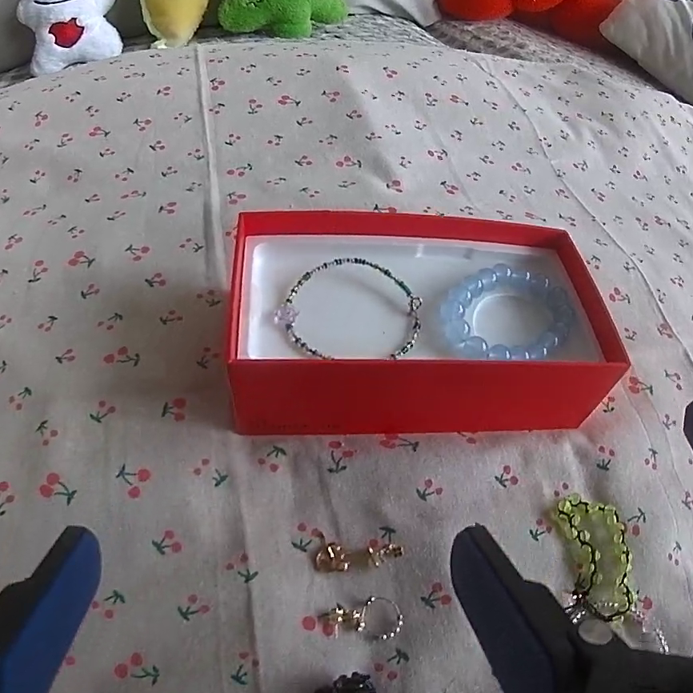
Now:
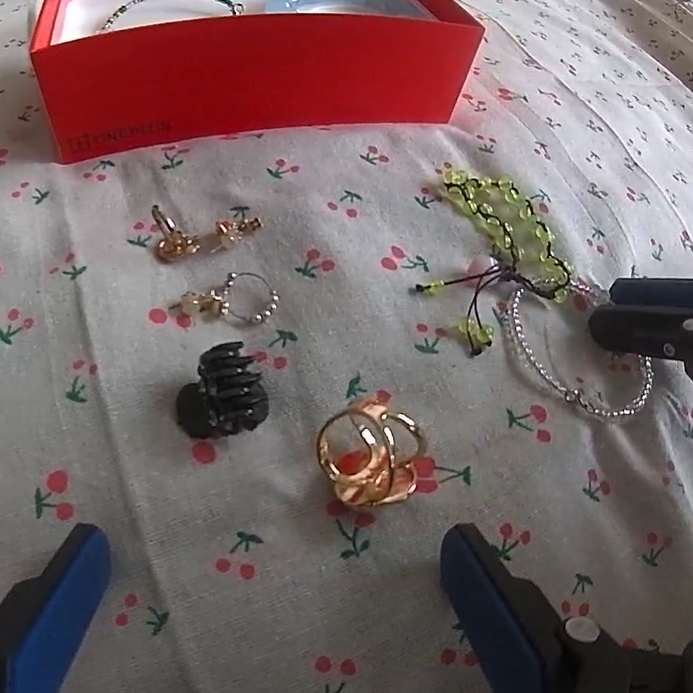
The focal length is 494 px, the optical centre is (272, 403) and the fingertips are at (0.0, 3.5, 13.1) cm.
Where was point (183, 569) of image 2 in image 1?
out of view
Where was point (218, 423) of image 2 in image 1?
out of view
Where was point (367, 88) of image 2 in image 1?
[515, 409]
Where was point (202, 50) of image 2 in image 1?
[382, 382]
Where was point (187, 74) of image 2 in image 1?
[364, 397]
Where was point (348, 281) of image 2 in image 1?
[458, 616]
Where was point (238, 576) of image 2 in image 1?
out of view
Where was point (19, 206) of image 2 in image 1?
[200, 485]
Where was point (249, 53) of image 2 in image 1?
[421, 387]
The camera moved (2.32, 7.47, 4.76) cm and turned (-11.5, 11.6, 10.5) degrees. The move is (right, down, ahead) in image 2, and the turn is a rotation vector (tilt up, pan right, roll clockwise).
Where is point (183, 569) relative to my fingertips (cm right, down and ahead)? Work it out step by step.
Same point in image 1: out of view, so can't triangulate
Depth ≈ 11.5 cm
Right of the camera ≈ -2.2 cm
Down from the camera ≈ 4.1 cm
Offset = (right, down, depth) - fingertips = (-2.2, 4.1, 11.5) - (0.0, 3.5, 13.1) = (-2.2, 0.6, -1.6) cm
If I closed now, would that point be between the fingertips? maybe
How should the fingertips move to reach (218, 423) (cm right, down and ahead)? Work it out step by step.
Same point in image 1: out of view, so can't triangulate
Depth ≈ 12.4 cm
Right of the camera = (x - centre x) × depth / focal length = (218 - 272) × 12.4 / 494 = -1.4 cm
Down from the camera = (y - centre y) × depth / focal length = (423 - 403) × 12.4 / 494 = 0.5 cm
Offset = (right, down, depth) - fingertips = (-1.4, 0.5, 12.4) - (0.0, 3.5, 13.1) = (-1.4, -3.0, -0.7) cm
If I closed now, would that point be between the fingertips? no
